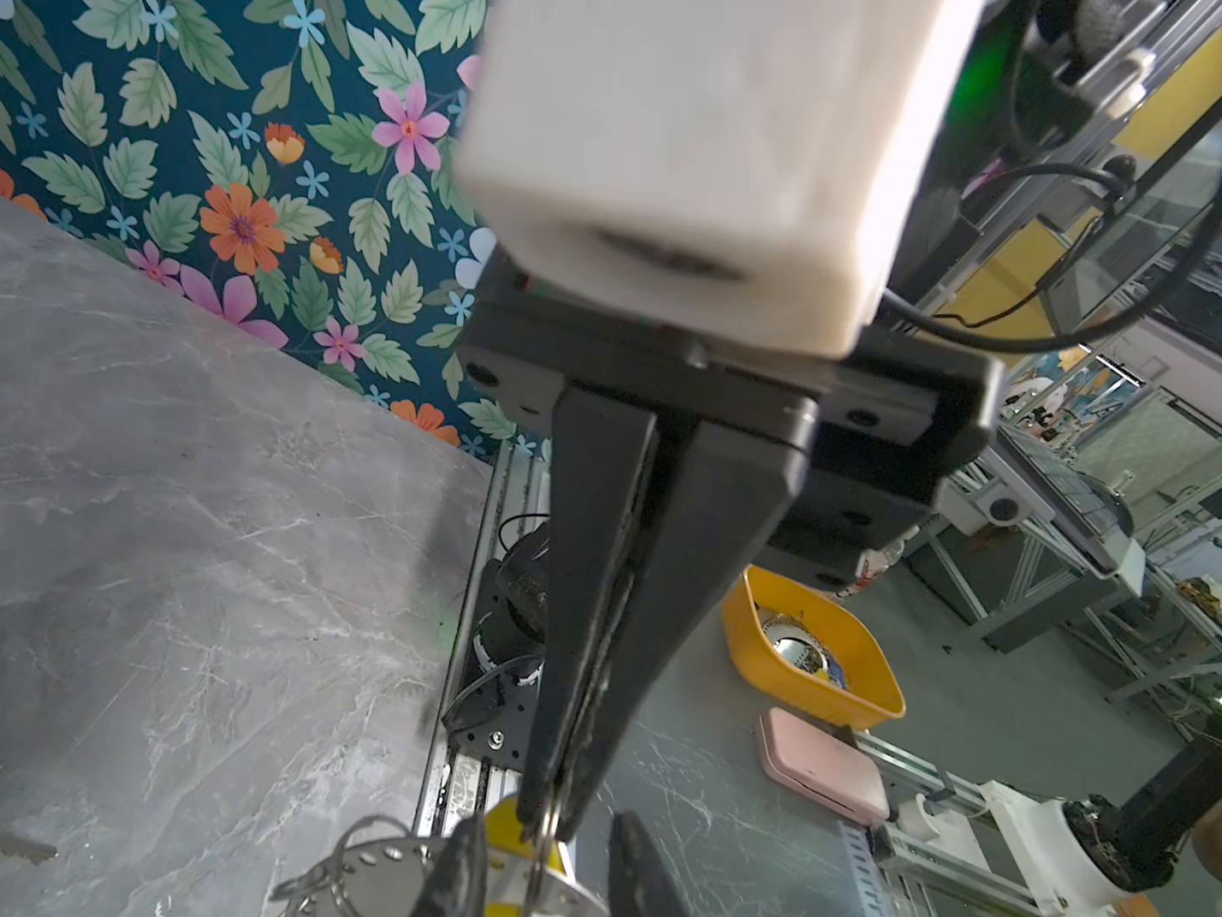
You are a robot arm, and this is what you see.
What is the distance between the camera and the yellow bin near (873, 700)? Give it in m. Around 0.742 m.
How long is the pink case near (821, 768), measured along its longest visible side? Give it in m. Maybe 0.167 m.
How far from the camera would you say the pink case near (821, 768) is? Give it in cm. It's 61.6 cm away.
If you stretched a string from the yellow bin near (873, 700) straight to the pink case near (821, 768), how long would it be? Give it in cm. Looks like 18.0 cm.
